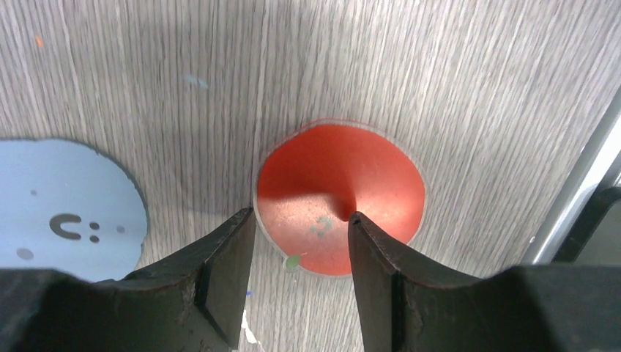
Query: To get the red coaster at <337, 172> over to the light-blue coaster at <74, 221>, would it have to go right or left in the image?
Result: left
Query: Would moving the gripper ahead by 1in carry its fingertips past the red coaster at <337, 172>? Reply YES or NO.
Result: YES
